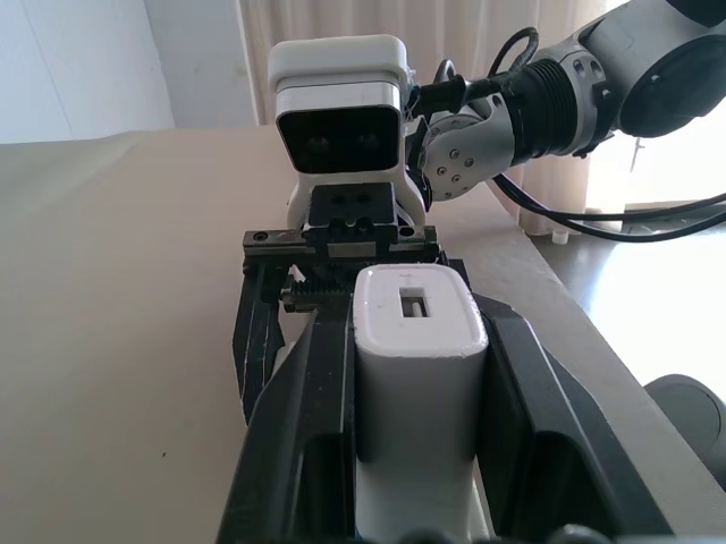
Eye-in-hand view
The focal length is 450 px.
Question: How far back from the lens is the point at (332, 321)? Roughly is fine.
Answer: Roughly 3 in from the viewpoint.

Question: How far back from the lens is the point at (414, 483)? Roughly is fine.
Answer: Roughly 3 in from the viewpoint.

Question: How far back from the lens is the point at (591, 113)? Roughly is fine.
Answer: Roughly 10 in from the viewpoint.

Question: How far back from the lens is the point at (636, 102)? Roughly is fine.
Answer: Roughly 10 in from the viewpoint.

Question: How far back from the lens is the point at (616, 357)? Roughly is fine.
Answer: Roughly 8 in from the viewpoint.

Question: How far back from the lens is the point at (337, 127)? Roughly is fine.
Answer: Roughly 6 in from the viewpoint.

